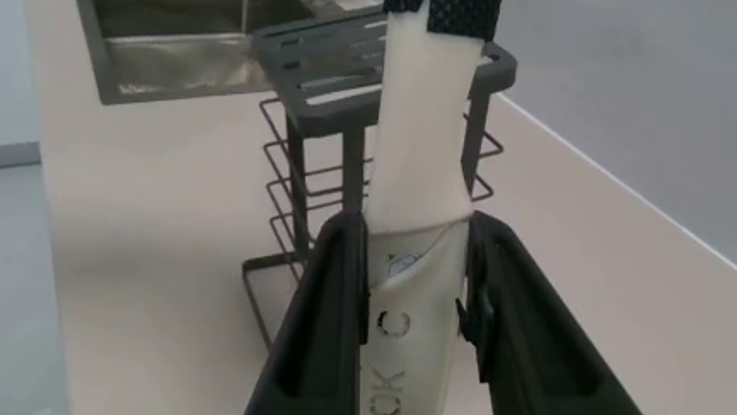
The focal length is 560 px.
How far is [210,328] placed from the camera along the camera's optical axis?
1.166 ft

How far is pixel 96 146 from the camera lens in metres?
0.51

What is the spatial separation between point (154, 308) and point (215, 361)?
63mm

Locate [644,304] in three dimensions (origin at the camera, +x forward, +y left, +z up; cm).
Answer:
(40.3, -20.4, -7.2)

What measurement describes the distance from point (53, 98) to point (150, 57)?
131mm

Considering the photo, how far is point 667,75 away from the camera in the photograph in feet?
1.91

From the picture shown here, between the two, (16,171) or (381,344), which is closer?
(381,344)

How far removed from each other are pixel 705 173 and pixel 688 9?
0.533 ft

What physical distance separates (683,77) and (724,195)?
0.13 m

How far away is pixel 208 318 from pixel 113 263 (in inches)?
3.54

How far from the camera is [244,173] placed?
0.50 m

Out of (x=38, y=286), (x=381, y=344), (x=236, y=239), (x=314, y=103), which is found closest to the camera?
(x=381, y=344)

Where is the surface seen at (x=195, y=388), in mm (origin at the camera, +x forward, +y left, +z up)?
(319, 101, -105)

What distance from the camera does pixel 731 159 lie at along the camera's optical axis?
20.90 inches

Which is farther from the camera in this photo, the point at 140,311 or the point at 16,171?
the point at 16,171

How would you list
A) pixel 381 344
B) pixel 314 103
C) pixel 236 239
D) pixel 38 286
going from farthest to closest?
pixel 38 286
pixel 236 239
pixel 314 103
pixel 381 344

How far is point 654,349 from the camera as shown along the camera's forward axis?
0.37m

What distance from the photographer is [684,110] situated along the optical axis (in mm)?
569

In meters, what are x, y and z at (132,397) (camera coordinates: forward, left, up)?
(0.313, 0.135, -0.108)

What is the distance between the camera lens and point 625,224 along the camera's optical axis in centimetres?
48.1

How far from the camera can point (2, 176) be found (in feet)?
5.42

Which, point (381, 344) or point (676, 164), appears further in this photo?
point (676, 164)

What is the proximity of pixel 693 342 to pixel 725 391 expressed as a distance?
0.134 feet
